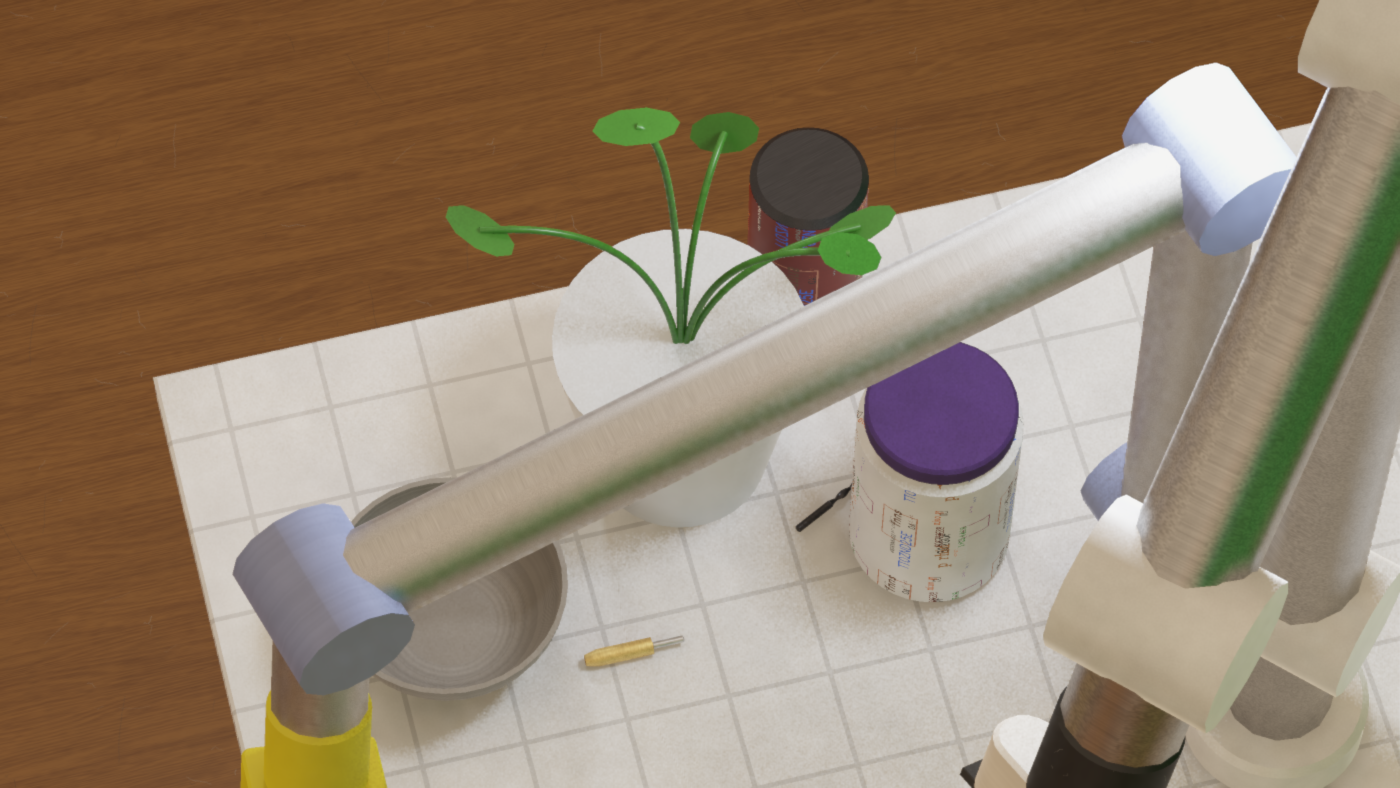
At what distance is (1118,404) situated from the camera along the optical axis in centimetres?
292.9

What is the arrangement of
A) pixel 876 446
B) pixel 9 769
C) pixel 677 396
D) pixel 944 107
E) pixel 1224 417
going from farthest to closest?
pixel 944 107 → pixel 9 769 → pixel 876 446 → pixel 677 396 → pixel 1224 417

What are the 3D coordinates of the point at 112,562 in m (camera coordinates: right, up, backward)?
(-0.436, -0.125, -3.847)

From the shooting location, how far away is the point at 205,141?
4023 millimetres

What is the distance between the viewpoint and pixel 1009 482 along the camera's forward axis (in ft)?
9.127

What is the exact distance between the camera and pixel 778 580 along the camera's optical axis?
9.428 feet

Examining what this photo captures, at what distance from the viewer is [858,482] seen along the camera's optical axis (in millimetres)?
2803

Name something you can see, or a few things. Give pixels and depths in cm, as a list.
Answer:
- plug (627, 651): 284.2 cm

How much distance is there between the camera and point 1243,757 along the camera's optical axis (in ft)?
9.138

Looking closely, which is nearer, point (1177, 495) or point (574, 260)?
point (1177, 495)

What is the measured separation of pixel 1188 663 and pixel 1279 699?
50.5 cm

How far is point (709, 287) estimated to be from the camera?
274.8cm

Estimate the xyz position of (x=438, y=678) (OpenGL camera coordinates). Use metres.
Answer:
(-0.143, -0.156, -2.837)

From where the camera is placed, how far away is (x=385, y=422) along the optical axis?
2920 millimetres

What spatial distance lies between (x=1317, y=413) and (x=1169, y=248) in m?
0.256

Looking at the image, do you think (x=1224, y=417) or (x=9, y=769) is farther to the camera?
(x=9, y=769)

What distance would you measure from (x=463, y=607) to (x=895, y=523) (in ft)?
0.820

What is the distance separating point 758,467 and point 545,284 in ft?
3.715
